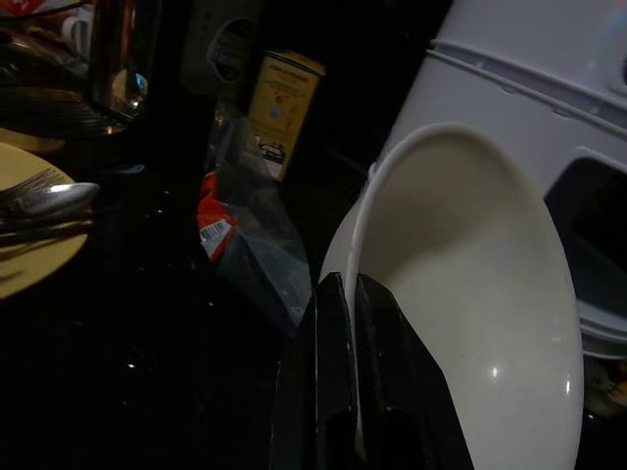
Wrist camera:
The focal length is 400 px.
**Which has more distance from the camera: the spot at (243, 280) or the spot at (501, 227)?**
The spot at (243, 280)

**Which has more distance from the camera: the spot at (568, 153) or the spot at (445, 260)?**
The spot at (568, 153)

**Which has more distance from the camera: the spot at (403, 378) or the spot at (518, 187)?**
The spot at (518, 187)

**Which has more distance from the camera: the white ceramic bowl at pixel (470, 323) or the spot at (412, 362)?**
The white ceramic bowl at pixel (470, 323)

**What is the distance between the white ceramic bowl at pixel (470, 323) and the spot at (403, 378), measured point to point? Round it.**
5 in

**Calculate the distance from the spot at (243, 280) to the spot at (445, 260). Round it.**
6 in

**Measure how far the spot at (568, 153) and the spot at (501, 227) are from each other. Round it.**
3 in

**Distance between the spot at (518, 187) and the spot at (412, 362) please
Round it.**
4 in

